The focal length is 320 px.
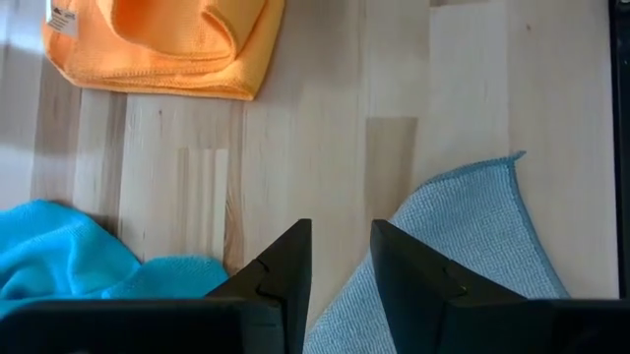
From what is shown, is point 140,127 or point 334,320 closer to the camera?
point 334,320

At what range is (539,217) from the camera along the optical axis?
0.175m

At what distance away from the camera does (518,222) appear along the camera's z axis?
0.572 feet

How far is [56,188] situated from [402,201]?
266 mm

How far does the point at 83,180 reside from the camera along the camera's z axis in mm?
246

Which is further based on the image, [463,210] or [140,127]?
[140,127]

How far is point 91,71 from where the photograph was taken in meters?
0.237

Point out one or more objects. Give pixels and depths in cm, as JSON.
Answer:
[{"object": "grey towel", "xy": [463, 250], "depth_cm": 17.9}, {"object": "orange towel", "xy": [157, 44], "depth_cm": 22.1}]

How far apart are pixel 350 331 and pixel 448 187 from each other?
100 millimetres

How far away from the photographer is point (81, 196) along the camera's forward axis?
0.245m

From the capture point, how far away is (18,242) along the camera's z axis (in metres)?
0.243

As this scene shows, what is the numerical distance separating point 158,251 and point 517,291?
0.228m

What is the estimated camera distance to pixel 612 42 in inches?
6.89

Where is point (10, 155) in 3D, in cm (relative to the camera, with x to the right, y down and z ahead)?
(-25.8, -2.0, 26.5)

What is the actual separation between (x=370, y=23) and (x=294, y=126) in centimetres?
8.3

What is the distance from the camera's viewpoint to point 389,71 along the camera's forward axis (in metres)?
0.201

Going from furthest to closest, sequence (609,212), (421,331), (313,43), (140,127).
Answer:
(140,127) → (313,43) → (609,212) → (421,331)

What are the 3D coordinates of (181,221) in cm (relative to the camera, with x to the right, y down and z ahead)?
(-9.6, 3.0, 22.4)
